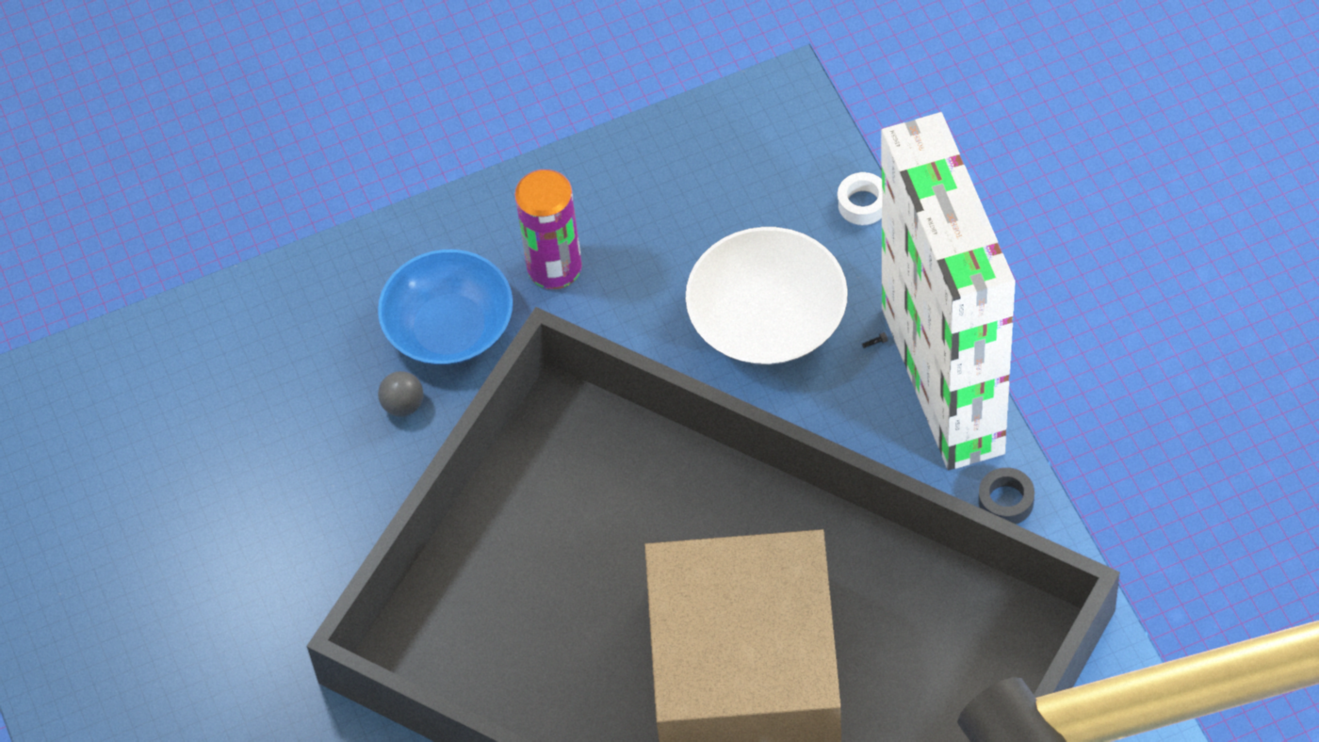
**Question:** is the camera less than 7.4 feet away from the box near <743, 639>
True or false?
**Answer:** False.

**Question:** is the camera less than 5 feet away from pixel <757, 617>
True or false?
**Answer:** False.

**Question:** is the camera less than 33 feet away from pixel <1022, 50>
True or false?
**Answer:** True.

